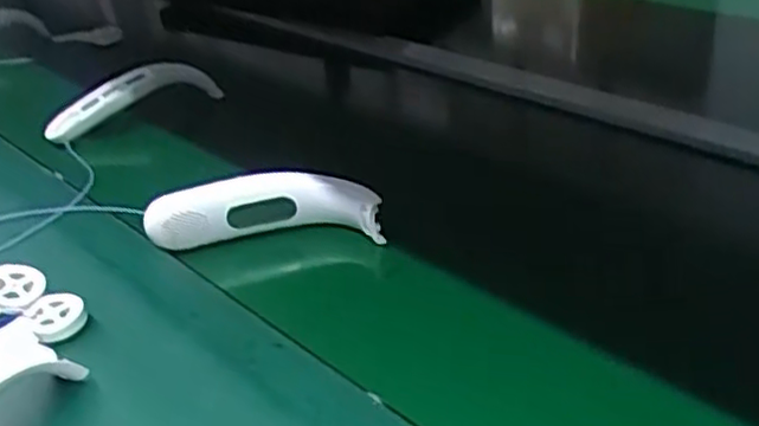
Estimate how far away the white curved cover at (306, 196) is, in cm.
67.5
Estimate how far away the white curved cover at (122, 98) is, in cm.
94.9
